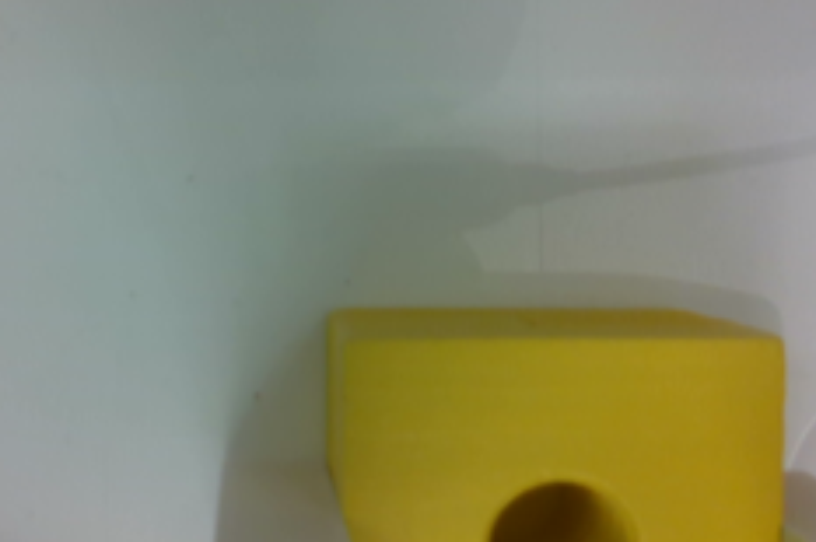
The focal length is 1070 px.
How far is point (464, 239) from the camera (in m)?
0.152
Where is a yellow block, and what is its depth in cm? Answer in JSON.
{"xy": [544, 470], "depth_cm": 12.4}
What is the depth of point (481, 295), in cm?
15.2
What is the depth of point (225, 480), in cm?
15.0
